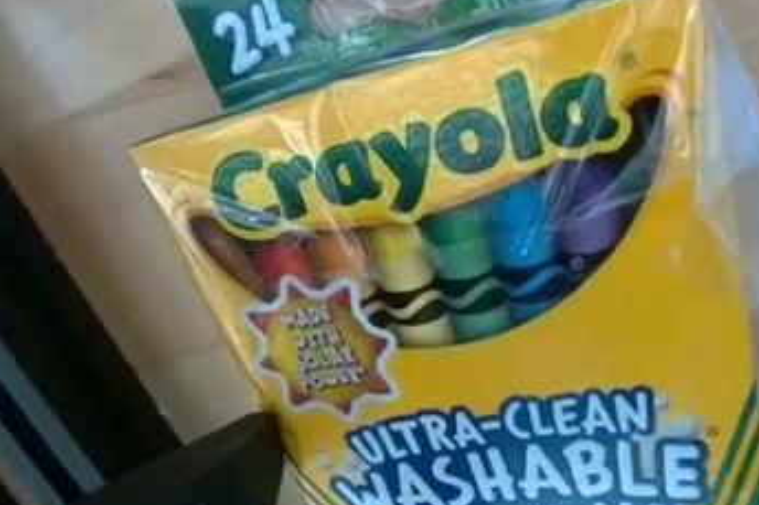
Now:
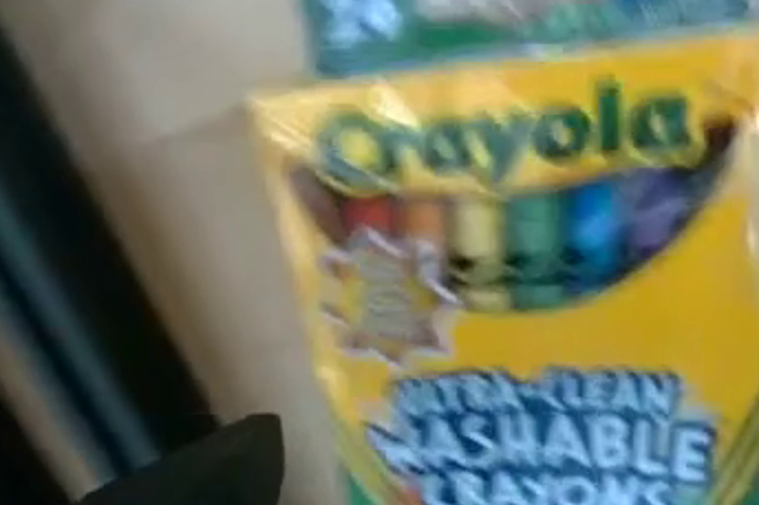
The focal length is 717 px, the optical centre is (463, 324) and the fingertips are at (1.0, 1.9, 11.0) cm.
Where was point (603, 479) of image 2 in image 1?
out of view
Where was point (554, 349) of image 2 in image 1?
[510, 378]
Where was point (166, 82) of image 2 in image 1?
[74, 50]
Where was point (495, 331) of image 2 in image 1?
[442, 367]
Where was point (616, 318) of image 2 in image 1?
[571, 337]
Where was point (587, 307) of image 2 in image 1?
[537, 329]
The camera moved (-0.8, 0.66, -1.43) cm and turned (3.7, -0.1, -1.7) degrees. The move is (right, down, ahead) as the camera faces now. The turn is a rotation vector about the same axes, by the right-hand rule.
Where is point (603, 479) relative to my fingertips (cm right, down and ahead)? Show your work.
Same point in image 1: out of view, so can't triangulate
Depth by eye ≈ 11.6 cm
Right of the camera = (x − centre x) × depth / focal length = (603 − 463) × 11.6 / 717 = 2.3 cm
Down from the camera = (y − centre y) × depth / focal length = (479 − 324) × 11.6 / 717 = 2.5 cm
From the fingertips = (right, down, depth) − fingertips = (2.3, 2.5, 11.6) − (1.0, 1.9, 11.0) = (1.3, 0.6, 0.6) cm
Would closing now pinch that exact spot? yes
